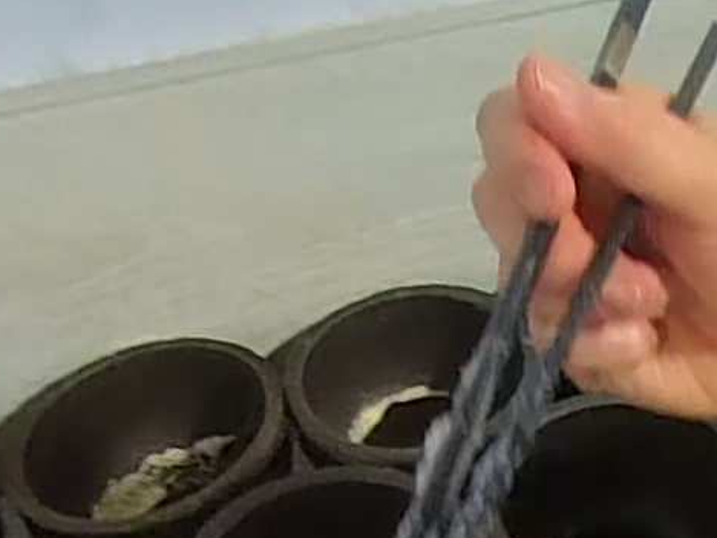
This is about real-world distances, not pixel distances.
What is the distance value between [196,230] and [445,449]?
0.41 meters

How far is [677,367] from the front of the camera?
27.6cm

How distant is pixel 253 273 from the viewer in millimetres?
630

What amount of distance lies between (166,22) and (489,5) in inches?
6.81

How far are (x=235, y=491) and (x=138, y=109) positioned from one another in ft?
0.67

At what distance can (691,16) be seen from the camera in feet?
2.00

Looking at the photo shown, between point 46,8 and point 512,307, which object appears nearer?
point 512,307

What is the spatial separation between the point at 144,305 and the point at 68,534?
5.85 inches

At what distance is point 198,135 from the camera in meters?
0.57

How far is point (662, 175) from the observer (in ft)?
0.81

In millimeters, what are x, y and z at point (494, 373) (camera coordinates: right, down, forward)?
(30, 23, 223)

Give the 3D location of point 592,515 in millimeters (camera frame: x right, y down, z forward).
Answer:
(129, 137, 541)

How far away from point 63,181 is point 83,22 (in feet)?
0.27

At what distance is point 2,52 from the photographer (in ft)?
1.78

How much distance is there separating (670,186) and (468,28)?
1.135 feet

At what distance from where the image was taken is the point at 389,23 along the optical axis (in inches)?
22.38

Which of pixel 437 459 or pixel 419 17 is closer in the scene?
pixel 437 459

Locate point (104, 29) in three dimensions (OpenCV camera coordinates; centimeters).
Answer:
(-12.4, -12.0, 54.6)

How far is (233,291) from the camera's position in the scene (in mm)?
633

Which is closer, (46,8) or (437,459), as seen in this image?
(437,459)

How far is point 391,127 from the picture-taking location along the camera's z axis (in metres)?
0.59
